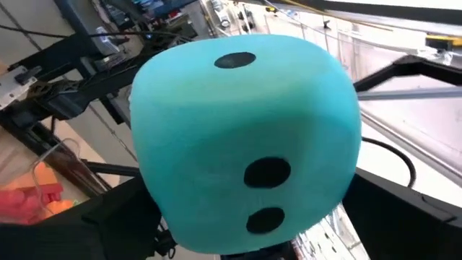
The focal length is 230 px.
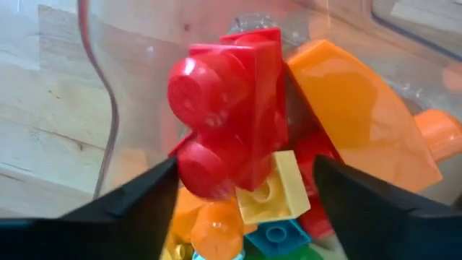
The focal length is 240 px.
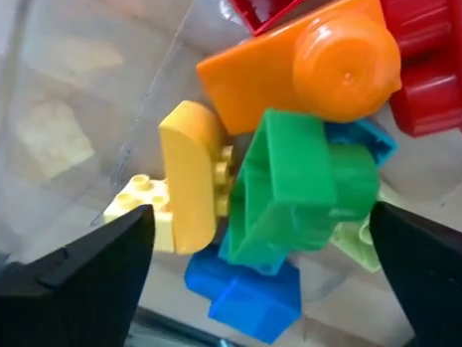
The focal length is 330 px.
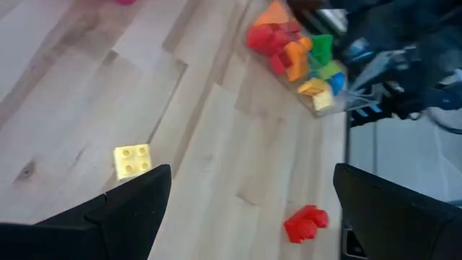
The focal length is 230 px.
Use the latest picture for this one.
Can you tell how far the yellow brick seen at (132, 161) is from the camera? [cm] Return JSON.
{"answer_cm": 23.6}

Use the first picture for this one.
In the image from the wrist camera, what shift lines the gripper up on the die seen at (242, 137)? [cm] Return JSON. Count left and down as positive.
{"left_cm": 0.7, "down_cm": -3.2}

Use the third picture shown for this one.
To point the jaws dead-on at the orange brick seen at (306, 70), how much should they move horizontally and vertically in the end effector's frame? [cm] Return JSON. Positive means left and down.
{"left_cm": -0.6, "down_cm": -4.9}

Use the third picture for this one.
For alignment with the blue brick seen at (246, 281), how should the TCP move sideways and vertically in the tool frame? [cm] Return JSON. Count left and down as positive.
{"left_cm": 0.8, "down_cm": 5.2}

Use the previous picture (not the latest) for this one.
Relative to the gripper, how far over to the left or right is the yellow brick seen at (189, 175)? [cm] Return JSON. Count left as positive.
{"left_cm": 3.1}

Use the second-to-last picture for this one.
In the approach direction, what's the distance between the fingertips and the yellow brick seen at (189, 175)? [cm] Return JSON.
{"answer_cm": 2.7}

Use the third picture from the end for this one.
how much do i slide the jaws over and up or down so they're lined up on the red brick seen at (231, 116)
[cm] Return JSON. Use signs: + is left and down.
{"left_cm": 1.0, "down_cm": -2.8}

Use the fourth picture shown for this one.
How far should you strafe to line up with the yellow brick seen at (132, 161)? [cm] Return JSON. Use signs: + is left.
{"left_cm": 11.1}

